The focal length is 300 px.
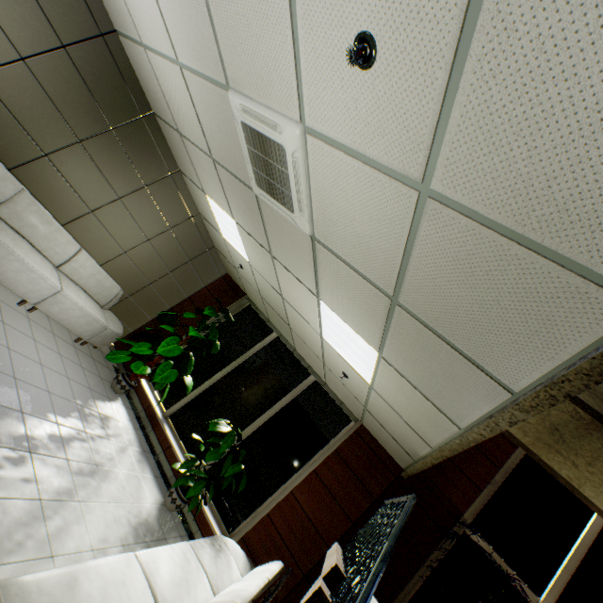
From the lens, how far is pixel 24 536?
7.75 ft

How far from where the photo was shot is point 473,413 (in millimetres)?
2396

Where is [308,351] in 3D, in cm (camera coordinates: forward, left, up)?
(577, -14, -96)

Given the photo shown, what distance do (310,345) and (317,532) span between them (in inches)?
116

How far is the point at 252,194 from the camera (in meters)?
3.47

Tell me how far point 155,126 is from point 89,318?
11.5 ft

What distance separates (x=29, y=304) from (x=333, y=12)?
5.93 m

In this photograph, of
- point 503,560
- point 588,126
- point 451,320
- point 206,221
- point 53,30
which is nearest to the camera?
point 588,126

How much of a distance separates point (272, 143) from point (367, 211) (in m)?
1.00

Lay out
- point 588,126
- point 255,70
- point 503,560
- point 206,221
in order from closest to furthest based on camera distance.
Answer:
point 588,126
point 255,70
point 503,560
point 206,221

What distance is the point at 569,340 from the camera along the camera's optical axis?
1397 millimetres

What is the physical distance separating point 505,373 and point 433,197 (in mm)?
1174

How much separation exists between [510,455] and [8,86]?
9.02m

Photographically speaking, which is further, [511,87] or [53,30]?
[53,30]

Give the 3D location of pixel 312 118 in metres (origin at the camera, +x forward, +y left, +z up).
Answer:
(1.93, -0.07, 1.17)

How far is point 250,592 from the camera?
8.04 ft

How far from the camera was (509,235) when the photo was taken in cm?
135

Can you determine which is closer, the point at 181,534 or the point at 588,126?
the point at 588,126

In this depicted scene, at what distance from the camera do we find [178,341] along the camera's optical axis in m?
5.78

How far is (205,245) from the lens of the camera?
23.3 ft

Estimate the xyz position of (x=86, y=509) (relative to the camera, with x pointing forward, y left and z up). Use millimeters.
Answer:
(3139, 2241, -2163)

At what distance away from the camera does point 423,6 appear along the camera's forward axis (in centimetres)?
111
